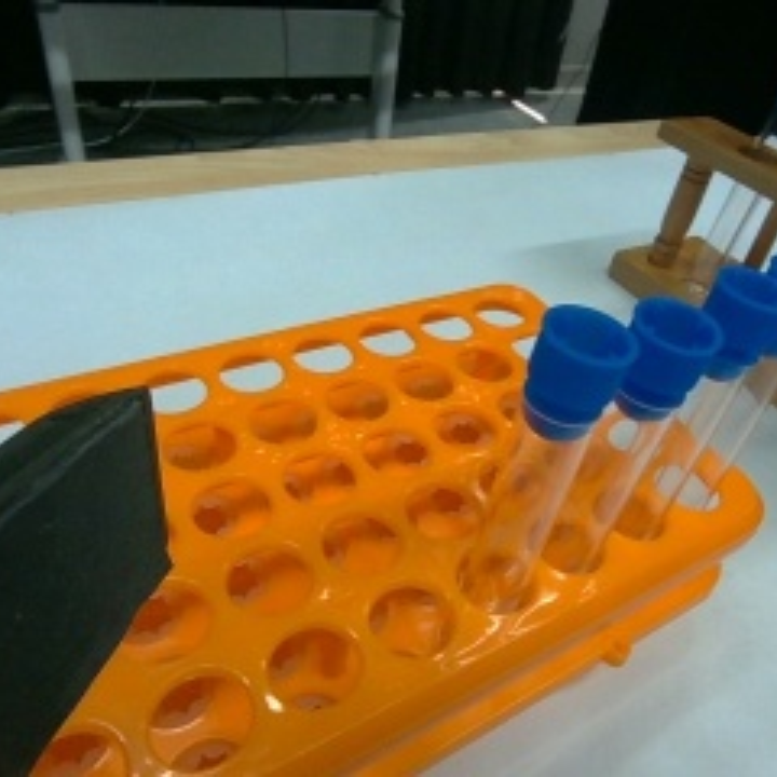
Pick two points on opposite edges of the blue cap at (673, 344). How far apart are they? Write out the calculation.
Real size ~ 2.1 cm
Edges: (660, 414), (682, 303)
Size in pixels = sqrt((682 - 660)**2 + (414 - 303)**2) = 113 px
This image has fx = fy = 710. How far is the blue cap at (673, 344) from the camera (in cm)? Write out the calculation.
Depth = focal length * real size / size in pixels = 710 * 2.1 / 113 = 13.2 cm
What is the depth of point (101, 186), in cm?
41.3
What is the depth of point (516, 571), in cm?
14.7
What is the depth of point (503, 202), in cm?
43.4
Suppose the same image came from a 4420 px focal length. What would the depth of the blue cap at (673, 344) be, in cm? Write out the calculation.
Depth = focal length * real size / size in pixels = 4420 * 2.1 / 113 = 82.1 cm
